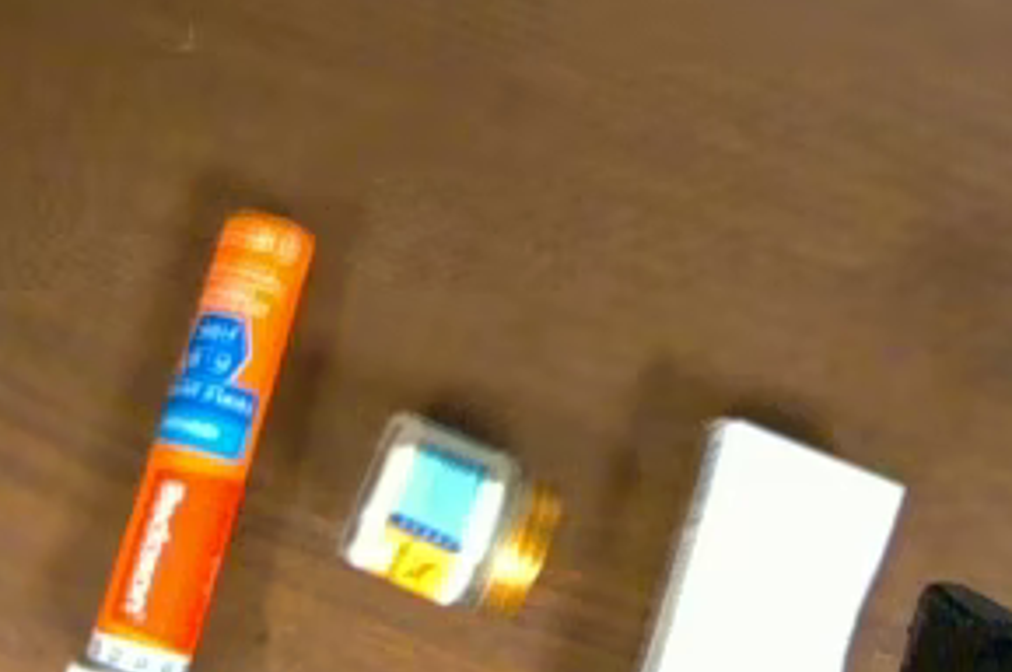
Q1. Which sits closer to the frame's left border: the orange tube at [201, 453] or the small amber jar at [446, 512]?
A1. The orange tube.

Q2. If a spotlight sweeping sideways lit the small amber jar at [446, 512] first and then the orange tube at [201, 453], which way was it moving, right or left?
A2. Left.

